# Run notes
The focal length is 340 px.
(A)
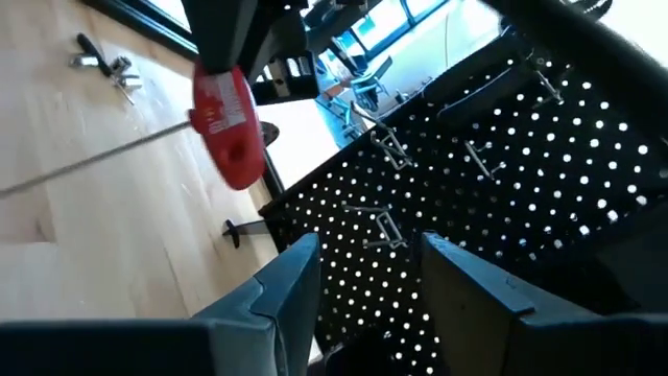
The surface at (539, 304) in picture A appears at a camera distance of 61 mm.
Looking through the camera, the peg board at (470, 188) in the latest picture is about 356 mm away.
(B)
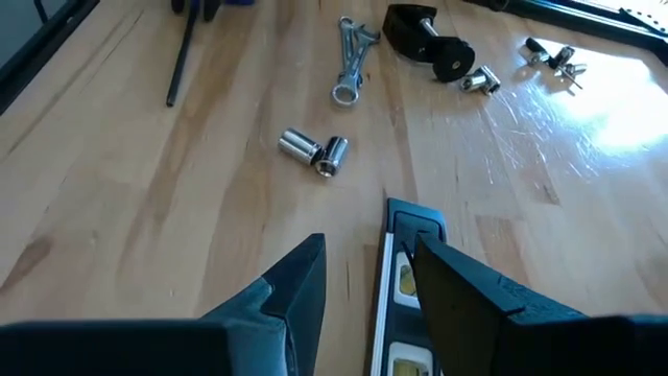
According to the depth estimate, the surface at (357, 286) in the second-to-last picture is 403 mm from the camera.
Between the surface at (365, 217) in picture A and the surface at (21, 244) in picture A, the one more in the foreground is the surface at (21, 244) in picture A.
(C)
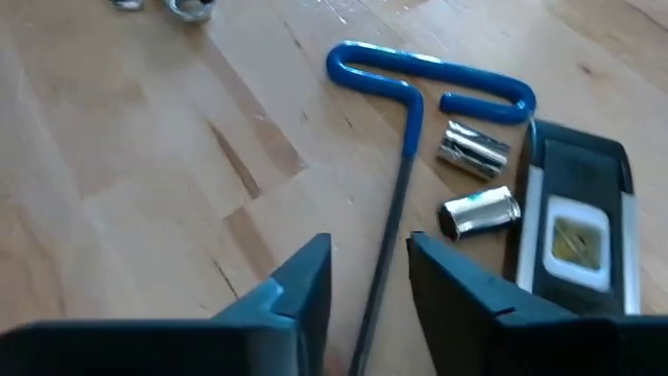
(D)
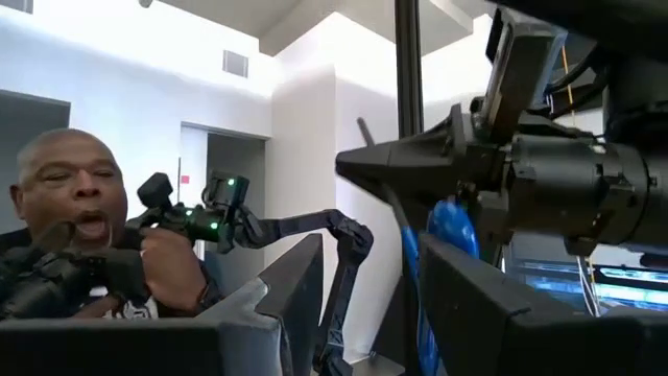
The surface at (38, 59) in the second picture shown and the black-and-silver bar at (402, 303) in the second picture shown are 296 mm apart.
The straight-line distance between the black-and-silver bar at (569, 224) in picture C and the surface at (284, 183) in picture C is 114 mm.
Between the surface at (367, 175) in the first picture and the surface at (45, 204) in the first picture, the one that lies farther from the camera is the surface at (367, 175) in the first picture.
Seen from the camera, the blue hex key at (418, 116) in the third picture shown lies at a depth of 162 mm.
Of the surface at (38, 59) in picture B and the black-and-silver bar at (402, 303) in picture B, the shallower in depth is the black-and-silver bar at (402, 303) in picture B.
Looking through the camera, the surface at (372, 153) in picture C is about 155 mm away.
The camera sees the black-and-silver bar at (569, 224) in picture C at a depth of 128 mm.
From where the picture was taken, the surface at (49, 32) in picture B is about 254 mm away.
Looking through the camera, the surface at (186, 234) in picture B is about 191 mm away.
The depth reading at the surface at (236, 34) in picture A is 146 mm.
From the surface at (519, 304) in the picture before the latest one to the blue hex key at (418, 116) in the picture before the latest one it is 115 mm.
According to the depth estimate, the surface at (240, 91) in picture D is 2598 mm from the camera.
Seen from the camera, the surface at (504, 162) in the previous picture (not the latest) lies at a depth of 145 mm.
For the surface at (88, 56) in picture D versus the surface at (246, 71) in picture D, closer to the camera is the surface at (88, 56) in picture D.
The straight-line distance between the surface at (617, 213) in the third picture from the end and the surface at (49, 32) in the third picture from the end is 482 mm.
